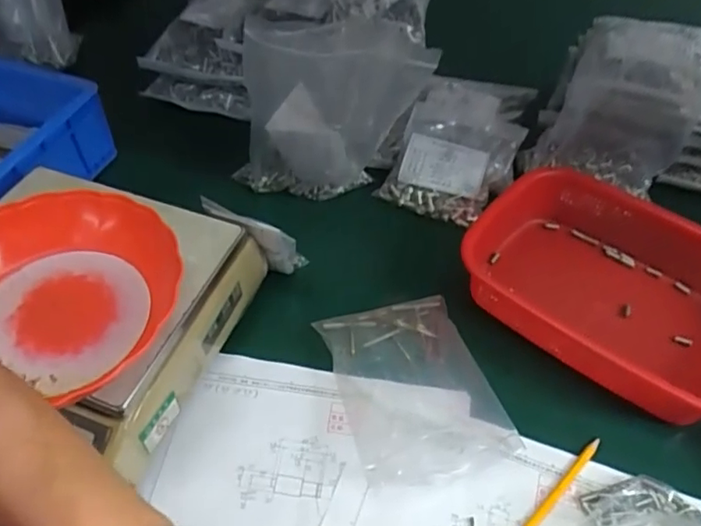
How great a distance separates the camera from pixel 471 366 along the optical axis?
22.30 inches

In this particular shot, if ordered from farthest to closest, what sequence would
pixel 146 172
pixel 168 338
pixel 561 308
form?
pixel 146 172, pixel 561 308, pixel 168 338

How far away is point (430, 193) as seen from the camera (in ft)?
2.249

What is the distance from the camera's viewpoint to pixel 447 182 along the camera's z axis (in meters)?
0.686

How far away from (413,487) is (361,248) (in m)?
0.297

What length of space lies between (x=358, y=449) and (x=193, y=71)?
0.525 meters

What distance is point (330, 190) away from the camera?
70.1 cm

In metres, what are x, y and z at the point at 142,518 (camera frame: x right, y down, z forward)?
(-0.086, 0.105, 0.231)

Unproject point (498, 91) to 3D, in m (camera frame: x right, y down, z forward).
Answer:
(0.197, -0.228, 0.765)

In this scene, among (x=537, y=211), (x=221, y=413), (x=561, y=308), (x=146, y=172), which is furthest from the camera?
(x=146, y=172)

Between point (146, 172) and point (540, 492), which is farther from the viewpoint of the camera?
point (146, 172)

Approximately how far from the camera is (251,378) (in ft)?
1.845

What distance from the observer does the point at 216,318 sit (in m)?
0.532

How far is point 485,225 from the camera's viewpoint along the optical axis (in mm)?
601

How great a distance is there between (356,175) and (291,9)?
0.760ft

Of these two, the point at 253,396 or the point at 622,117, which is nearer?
the point at 253,396

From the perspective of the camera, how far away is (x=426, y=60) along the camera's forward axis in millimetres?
550

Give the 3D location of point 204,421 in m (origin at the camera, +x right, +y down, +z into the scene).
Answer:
(-0.139, 0.151, 0.534)

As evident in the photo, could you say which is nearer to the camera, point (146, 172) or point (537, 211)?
point (537, 211)

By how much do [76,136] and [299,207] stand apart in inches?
10.81

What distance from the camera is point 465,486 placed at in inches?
19.51

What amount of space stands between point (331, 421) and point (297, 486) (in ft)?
0.219

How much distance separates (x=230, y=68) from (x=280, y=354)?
390 mm
